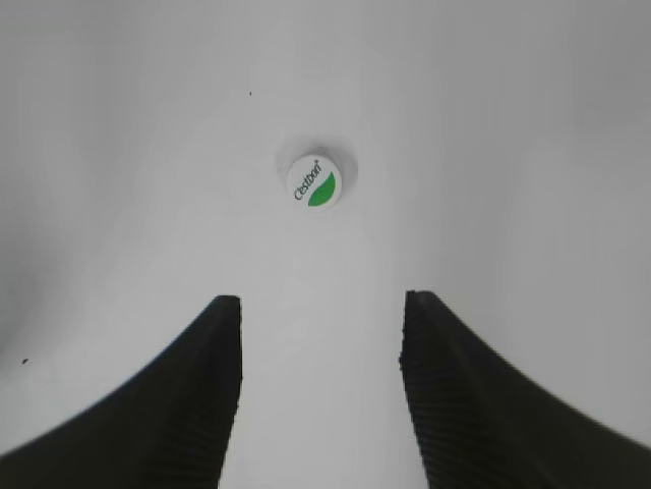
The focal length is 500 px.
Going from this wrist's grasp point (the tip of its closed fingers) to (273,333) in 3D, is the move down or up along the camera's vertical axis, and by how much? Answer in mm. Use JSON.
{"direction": "down", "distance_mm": 36}

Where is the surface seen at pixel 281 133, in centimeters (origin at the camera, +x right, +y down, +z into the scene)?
(-2.5, -4.8, 26.3)

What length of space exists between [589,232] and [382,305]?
0.12 metres

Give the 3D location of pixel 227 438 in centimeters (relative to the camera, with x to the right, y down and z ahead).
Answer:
(-2.2, 4.6, 10.8)

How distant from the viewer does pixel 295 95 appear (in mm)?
259

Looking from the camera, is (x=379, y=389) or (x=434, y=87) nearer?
(x=434, y=87)

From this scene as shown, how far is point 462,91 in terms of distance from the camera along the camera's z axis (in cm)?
25.5

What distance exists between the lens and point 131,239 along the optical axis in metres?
0.28

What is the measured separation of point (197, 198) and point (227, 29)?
0.291ft

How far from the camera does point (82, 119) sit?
267 mm

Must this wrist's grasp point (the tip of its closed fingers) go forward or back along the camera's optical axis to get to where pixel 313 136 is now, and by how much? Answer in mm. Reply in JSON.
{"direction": "forward", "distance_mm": 142}

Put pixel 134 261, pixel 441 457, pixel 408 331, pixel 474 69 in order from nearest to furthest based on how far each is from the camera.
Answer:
pixel 441 457 → pixel 408 331 → pixel 474 69 → pixel 134 261

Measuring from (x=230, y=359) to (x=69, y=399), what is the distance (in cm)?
24.5

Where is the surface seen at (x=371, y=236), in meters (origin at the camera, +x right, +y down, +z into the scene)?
(0.024, 0.006, 0.272)

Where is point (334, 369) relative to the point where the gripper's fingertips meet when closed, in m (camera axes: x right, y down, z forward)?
(0.005, 0.057, 0.166)

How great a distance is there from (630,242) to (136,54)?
0.28 metres

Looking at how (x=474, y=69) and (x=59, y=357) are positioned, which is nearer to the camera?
(x=474, y=69)

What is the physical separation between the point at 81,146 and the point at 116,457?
0.802ft

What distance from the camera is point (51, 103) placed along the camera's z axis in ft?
0.87

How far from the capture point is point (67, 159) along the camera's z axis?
271mm

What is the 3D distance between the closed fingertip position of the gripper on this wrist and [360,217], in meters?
0.15

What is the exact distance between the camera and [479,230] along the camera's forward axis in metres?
0.27

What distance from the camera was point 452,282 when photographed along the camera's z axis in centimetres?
27.5

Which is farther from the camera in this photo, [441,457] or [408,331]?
[408,331]

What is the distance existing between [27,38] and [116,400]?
0.829ft

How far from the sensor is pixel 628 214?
0.26 metres

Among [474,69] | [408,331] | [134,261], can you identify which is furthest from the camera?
[134,261]
